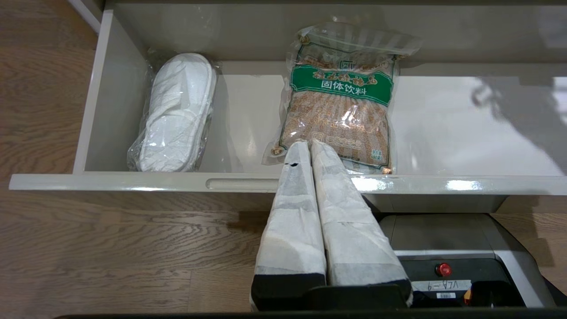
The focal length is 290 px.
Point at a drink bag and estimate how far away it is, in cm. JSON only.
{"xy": [339, 98], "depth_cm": 51.7}
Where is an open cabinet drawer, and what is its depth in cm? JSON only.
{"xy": [133, 181], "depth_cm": 32.1}
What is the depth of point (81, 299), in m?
0.839
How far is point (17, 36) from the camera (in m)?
1.078
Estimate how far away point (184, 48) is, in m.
0.553
